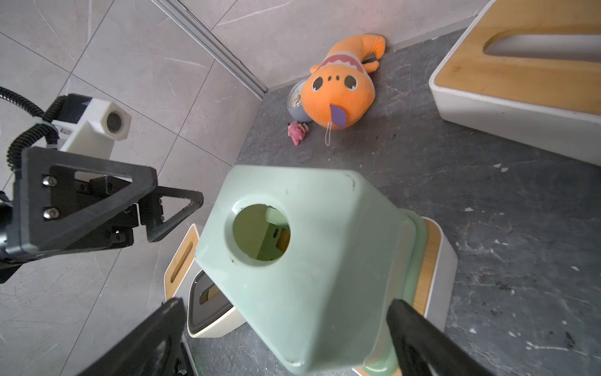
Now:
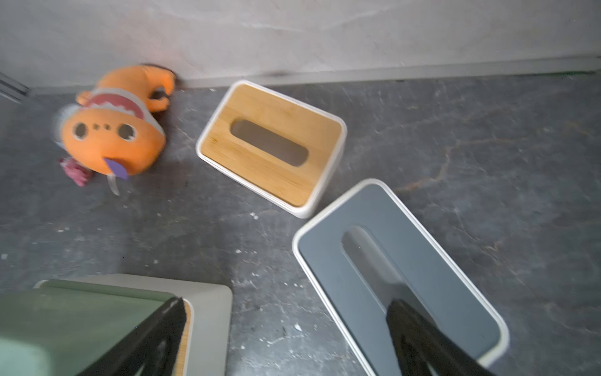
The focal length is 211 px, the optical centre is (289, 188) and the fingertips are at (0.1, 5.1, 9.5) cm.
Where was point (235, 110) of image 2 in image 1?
[496, 26]
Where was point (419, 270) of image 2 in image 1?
out of view
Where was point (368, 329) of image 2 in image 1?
out of view
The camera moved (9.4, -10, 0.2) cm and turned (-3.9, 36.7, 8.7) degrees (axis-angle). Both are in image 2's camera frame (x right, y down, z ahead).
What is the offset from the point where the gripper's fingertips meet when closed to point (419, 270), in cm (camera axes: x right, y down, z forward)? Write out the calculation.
Match in image 1: out of view, so can't triangulate
Estimated depth ≈ 20.8 cm
Right of the camera ≈ 12.9 cm
Down from the camera ≈ 7.6 cm
From the fingertips = (right, down, depth) - fingertips = (12.9, 7.6, 20.8) - (0.1, 5.1, 9.5) = (12.8, 2.5, 11.3) cm
Would the fingertips close on that exact spot? no
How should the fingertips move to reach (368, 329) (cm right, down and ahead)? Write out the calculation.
Match in image 1: out of view, so can't triangulate
Estimated depth ≈ 20.4 cm
Right of the camera ≈ 7.7 cm
Down from the camera ≈ 12.7 cm
From the fingertips = (right, down, depth) - fingertips = (7.7, 12.7, 20.4) - (0.1, 5.1, 9.5) = (7.6, 7.6, 10.9) cm
Would the fingertips close on that exact spot? no
